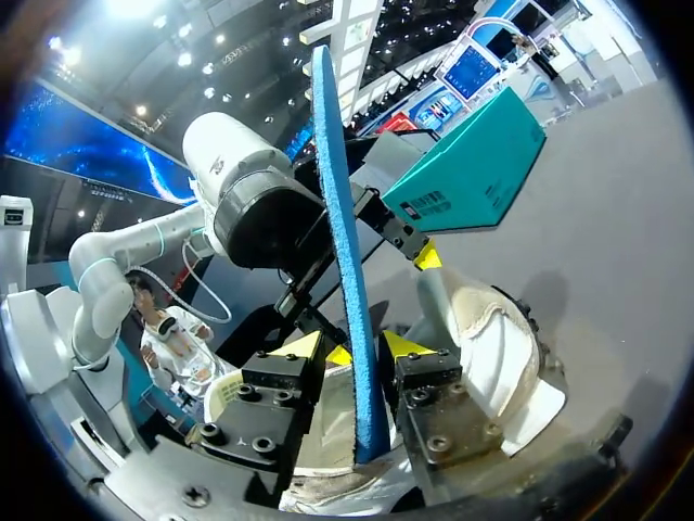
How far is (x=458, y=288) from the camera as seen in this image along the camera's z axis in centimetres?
10.1

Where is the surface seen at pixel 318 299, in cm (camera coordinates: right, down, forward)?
(-37.8, 54.1, 251.1)

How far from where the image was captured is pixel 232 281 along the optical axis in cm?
244.0

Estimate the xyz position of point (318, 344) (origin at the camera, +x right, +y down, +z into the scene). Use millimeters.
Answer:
(-16, 44, 101)

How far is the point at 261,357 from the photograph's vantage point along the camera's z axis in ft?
0.271

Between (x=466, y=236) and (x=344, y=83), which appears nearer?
(x=466, y=236)

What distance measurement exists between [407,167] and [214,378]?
1.444 metres

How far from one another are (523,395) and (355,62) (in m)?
7.686

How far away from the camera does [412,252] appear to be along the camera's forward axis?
0.160 m

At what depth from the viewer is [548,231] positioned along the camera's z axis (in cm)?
19.4

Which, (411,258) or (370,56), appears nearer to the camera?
(411,258)

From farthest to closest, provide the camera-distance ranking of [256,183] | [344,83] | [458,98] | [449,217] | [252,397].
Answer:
[344,83] → [458,98] → [449,217] → [256,183] → [252,397]

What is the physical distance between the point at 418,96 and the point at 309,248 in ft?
25.739

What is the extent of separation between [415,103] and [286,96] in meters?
3.925

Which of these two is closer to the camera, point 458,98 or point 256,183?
point 256,183

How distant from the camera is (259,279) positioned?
2487 mm

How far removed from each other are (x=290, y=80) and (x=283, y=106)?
2.738 feet

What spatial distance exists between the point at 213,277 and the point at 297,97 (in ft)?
18.671

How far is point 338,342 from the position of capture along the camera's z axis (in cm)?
17.5

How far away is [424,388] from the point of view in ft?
0.225

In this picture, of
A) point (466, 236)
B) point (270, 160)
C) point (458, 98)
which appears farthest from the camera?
point (458, 98)

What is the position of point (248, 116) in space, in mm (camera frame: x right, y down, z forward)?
(-2770, -3582, 4974)

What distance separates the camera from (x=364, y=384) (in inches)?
3.06
